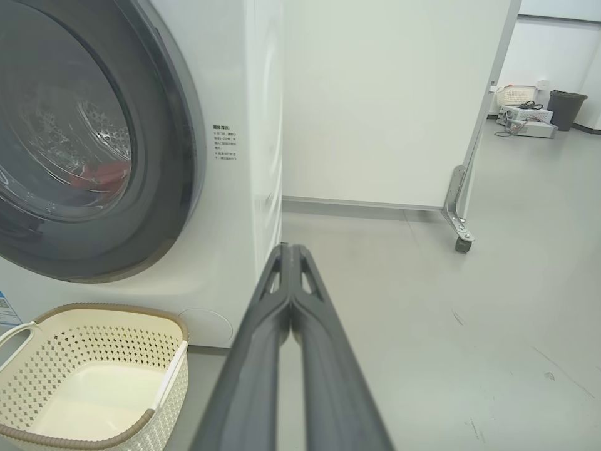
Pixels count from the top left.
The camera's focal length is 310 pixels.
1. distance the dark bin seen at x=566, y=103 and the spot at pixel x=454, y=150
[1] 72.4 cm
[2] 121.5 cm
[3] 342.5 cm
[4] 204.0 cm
[3]
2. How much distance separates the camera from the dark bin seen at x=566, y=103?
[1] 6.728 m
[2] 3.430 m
[2]
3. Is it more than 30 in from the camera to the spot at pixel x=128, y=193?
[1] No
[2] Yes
[1]
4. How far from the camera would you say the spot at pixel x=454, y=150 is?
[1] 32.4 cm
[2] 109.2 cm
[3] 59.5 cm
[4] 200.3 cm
[2]
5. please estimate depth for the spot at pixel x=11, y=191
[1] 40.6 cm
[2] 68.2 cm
[1]
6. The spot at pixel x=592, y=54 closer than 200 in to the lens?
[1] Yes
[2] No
[1]
